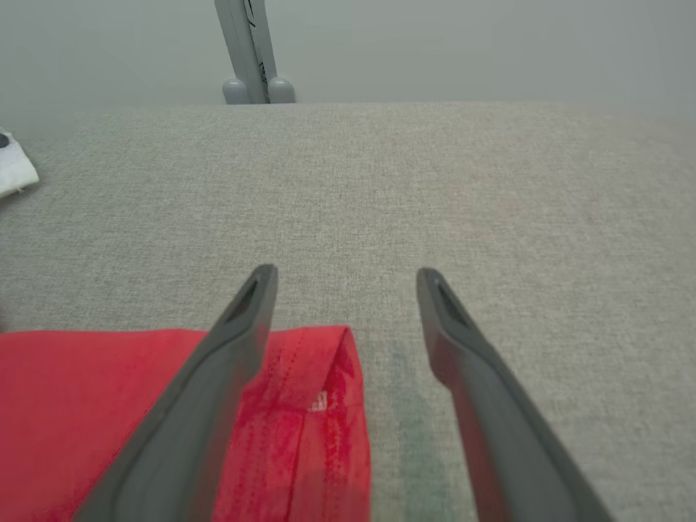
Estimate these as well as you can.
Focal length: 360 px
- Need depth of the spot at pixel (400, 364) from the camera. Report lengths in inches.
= 5.5
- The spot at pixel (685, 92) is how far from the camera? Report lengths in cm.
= 47.9
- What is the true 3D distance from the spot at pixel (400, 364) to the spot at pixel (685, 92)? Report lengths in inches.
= 25.3
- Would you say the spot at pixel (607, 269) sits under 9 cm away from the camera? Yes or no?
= no
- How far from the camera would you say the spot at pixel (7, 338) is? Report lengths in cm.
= 12.3
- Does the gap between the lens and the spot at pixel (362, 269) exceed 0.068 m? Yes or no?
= yes
